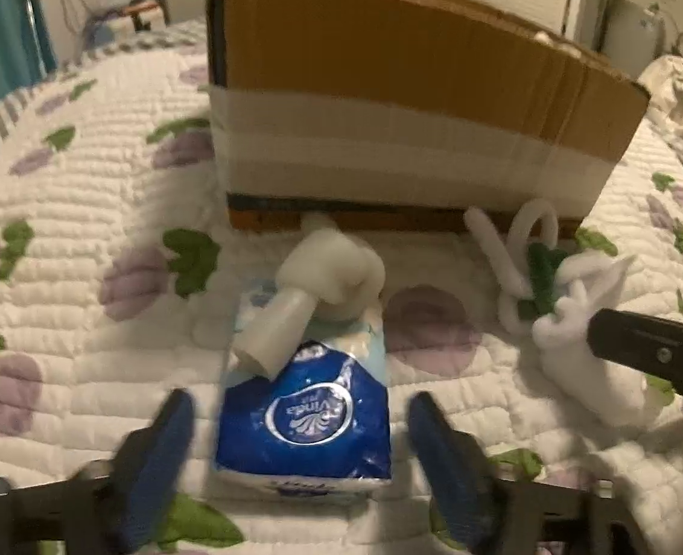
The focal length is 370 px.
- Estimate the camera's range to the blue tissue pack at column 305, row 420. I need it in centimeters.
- 10.1 centimeters
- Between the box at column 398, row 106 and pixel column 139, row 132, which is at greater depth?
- Pixel column 139, row 132
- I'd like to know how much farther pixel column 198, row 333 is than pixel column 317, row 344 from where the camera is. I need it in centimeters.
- 2.5 centimeters
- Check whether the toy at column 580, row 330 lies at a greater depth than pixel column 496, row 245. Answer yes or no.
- No
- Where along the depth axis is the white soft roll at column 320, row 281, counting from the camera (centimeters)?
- 11.4 centimeters
